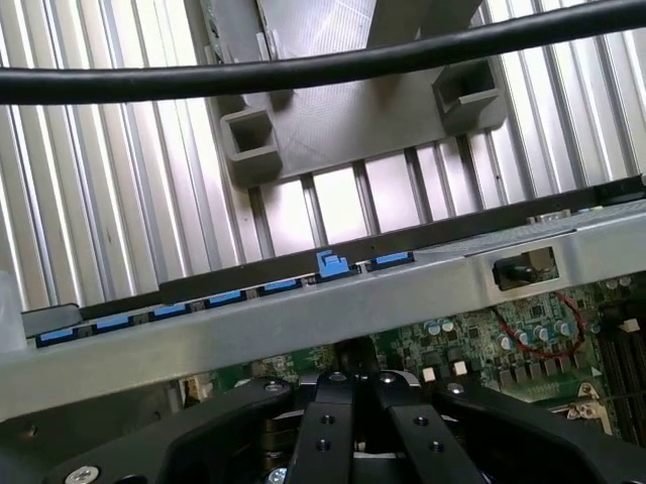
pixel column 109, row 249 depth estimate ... 0.288 meters.
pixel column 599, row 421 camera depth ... 0.265 meters.
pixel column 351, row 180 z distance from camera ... 0.292 meters.
